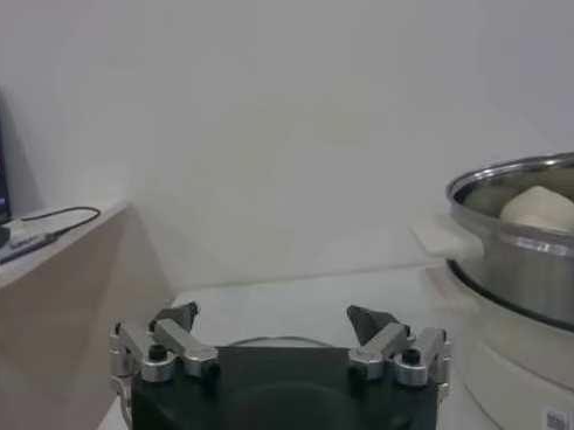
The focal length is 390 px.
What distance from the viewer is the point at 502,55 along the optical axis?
25.86 inches

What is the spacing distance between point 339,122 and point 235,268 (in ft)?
1.113

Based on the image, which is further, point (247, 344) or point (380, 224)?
point (380, 224)

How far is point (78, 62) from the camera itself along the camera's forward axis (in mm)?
691

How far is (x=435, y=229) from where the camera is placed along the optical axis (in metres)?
0.388

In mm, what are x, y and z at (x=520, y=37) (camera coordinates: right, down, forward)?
(373, -284, 649)

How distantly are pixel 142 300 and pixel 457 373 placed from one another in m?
0.601

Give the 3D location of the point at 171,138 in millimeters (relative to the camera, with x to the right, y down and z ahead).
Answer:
(-218, -144, 713)

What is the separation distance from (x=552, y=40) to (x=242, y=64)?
0.501 metres

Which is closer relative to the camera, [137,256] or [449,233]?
[449,233]

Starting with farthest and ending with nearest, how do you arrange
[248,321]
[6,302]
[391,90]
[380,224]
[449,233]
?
[6,302] > [380,224] > [391,90] > [248,321] > [449,233]

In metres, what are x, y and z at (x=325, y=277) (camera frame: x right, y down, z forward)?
(0.072, 0.120, 0.748)

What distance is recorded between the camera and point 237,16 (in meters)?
0.660

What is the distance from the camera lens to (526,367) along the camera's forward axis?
1.094ft

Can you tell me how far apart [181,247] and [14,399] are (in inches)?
23.46

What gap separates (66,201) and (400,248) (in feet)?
2.185

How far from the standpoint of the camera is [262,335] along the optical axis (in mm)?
586

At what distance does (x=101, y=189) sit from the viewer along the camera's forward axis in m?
0.742

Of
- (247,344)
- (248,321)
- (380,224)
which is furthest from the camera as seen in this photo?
(380,224)

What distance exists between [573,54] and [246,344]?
688 millimetres

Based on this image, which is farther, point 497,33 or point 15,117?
point 15,117

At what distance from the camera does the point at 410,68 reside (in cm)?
66.7

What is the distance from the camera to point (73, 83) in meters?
0.699
